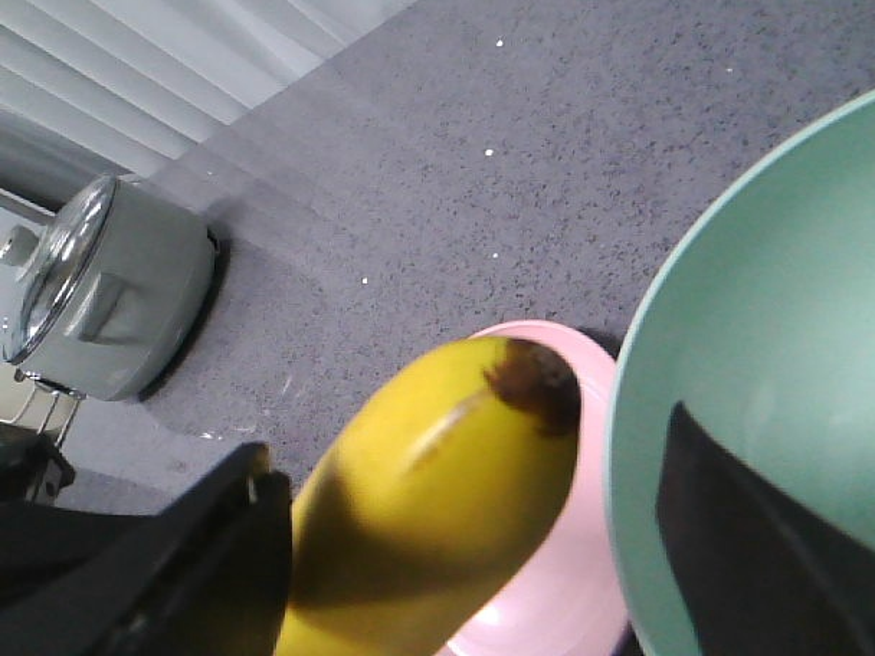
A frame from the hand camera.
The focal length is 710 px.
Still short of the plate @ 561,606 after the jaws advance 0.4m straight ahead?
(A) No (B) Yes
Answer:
A
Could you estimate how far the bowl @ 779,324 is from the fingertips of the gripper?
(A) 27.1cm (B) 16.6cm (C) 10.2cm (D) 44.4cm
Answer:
B
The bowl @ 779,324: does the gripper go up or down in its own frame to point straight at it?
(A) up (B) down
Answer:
B
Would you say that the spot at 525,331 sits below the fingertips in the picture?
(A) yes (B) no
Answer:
B
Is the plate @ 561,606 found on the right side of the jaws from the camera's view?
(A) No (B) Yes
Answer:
B
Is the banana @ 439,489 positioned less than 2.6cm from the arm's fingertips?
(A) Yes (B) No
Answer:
A
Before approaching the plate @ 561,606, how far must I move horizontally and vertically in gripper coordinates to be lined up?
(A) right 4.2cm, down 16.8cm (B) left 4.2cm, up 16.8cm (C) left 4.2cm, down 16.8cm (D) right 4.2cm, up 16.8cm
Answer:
A
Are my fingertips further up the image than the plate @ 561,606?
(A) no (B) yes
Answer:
B
